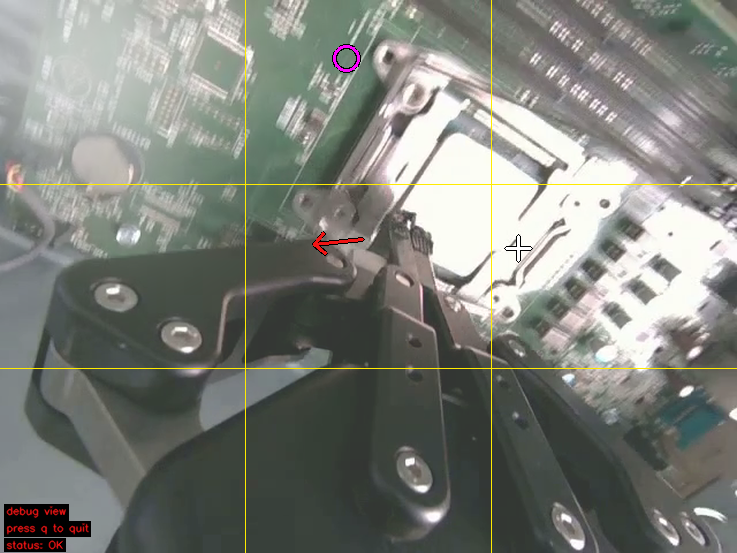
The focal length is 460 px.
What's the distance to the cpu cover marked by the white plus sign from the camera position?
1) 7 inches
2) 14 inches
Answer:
1
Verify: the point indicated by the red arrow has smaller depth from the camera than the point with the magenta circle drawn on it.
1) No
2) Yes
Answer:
2
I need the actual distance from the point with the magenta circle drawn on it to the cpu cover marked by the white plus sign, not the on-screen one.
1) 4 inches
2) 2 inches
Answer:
1
